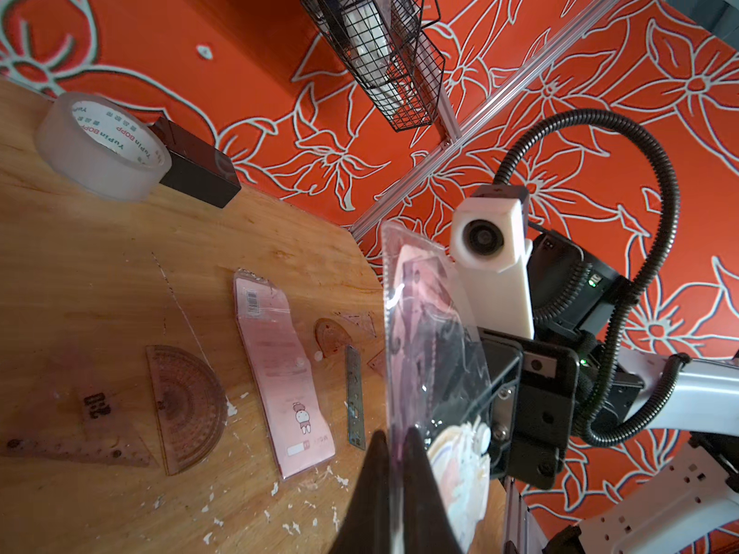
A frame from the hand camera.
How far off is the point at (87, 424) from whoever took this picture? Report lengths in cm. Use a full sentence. The z-distance from the camera to the point at (87, 424) is 22.0 centimeters.
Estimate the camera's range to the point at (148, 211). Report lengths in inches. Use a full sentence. In this image, the depth of the point at (148, 211) is roughly 14.6 inches.
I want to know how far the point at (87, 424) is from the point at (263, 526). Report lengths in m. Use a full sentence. The distance of the point at (87, 424) from the point at (263, 526) is about 0.144 meters.
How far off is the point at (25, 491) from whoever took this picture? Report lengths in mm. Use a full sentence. The estimated depth of the point at (25, 491) from the camera is 185 millimeters.
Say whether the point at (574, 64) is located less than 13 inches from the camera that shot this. no
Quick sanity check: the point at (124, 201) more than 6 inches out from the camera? yes
